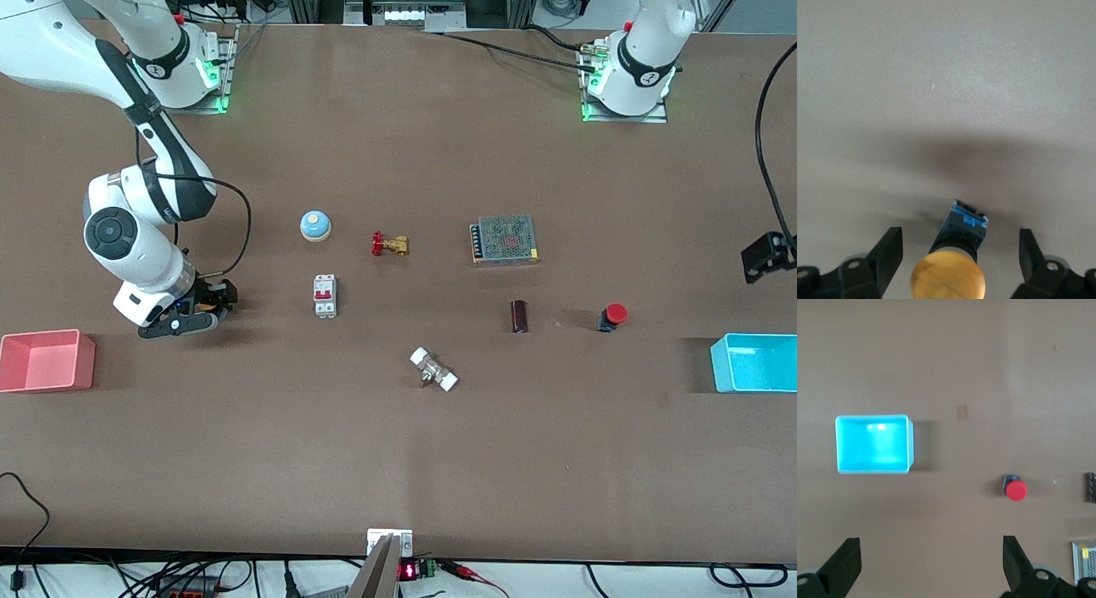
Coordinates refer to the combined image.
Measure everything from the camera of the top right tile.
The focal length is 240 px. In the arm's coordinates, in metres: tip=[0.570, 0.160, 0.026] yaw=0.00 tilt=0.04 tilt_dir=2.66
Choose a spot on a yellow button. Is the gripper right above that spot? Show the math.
Yellow button: at (949, 274)
Where the gripper would land: (962, 237)
Gap right in the image: about -0.002 m
Gap up in the image: about 0.007 m, after correcting for the viewing angle (in raw pixels, the point is below the landing spot)
Image right, in the arm's axes = (cos(yaw), sin(yaw)) = (cos(0.00), sin(0.00)) = (1.000, 0.000)
Image up, in the arm's axes = (-sin(yaw), cos(yaw)) = (0.000, 1.000)
Move = gap right * image right + gap up * image up = -0.002 * (1.000, 0.000) + 0.007 * (0.000, 1.000) = (-0.002, 0.007) m
New position = tip + move = (0.570, 0.160) + (-0.002, 0.007) = (0.568, 0.167) m
Length of the move = sqrt((-0.002)^2 + 0.007^2) = 0.007 m
Lined up (within 0.02 m)? 0.007 < 0.02, so yes
